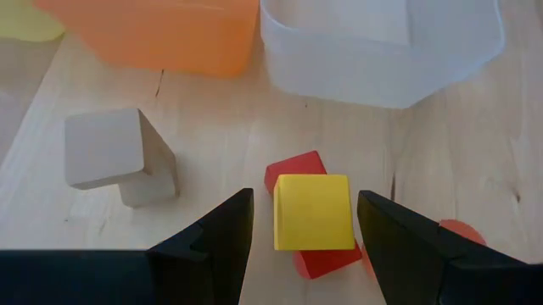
To place the orange bin at pixel 178,35 at the yellow cube at pixel 311,199, the robot would have to move it horizontally to the right in the image.
Vertical direction in the photo, the orange bin at pixel 178,35 to the yellow cube at pixel 311,199: down.
To reach the red block at pixel 304,163, the orange bin at pixel 178,35 would have to move horizontally in the image, toward the right.
The orange bin at pixel 178,35 is the target; the vertical direction the red block at pixel 304,163 needs to travel in the image is up.
